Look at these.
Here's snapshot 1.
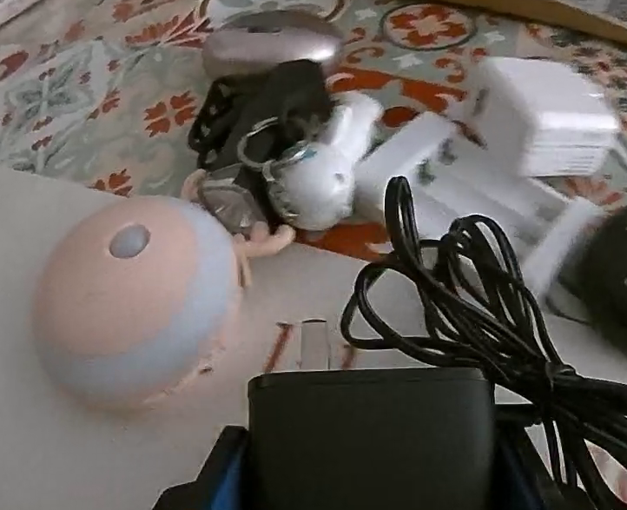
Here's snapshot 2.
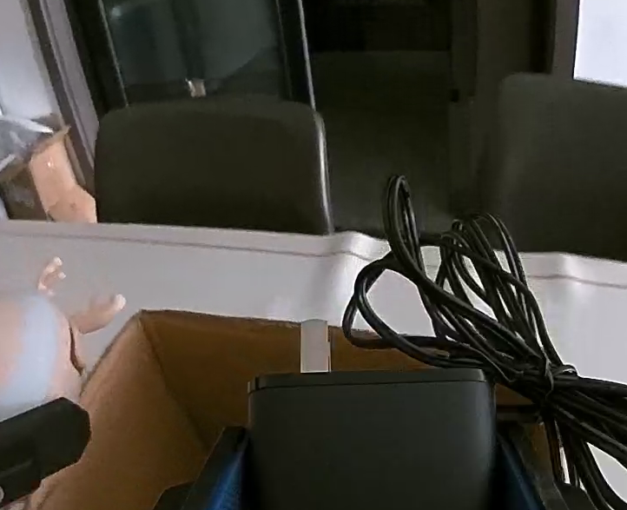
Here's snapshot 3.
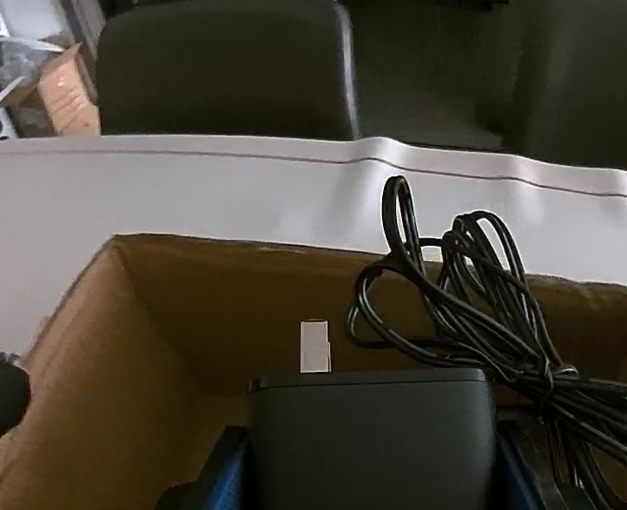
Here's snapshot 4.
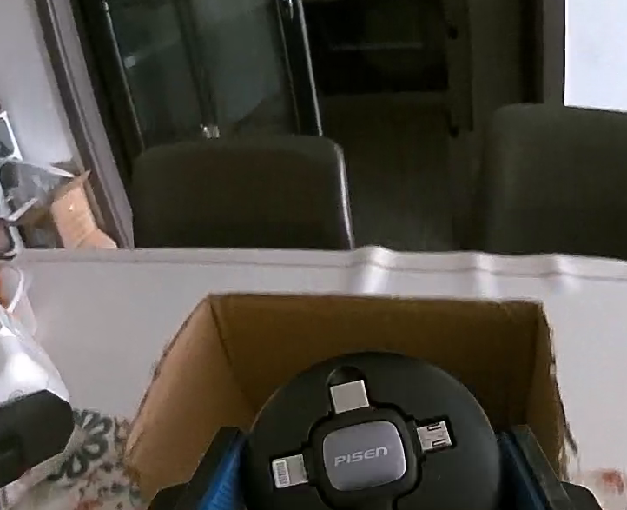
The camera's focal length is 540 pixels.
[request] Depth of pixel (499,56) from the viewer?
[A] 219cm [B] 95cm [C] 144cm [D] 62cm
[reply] [C] 144cm
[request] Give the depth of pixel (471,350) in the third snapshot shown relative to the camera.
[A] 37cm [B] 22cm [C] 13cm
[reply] [C] 13cm
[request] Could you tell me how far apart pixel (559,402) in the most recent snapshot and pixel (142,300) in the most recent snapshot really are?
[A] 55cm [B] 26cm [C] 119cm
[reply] [A] 55cm
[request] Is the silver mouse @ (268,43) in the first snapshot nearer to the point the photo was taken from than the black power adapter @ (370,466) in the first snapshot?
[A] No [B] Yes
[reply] [A] No
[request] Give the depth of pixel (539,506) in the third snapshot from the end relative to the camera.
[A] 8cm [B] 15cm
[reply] [A] 8cm
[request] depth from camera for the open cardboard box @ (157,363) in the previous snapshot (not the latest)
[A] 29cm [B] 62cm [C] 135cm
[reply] [A] 29cm
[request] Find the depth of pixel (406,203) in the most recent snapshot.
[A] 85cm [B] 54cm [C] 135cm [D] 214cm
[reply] [D] 214cm
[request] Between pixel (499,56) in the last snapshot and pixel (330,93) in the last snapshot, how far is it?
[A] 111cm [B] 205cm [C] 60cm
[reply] [B] 205cm
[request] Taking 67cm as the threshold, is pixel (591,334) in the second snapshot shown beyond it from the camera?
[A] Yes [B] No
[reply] [B] No
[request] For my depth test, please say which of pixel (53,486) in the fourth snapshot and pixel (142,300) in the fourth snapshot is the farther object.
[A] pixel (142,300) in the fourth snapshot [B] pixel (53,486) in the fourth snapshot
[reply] [A] pixel (142,300) in the fourth snapshot
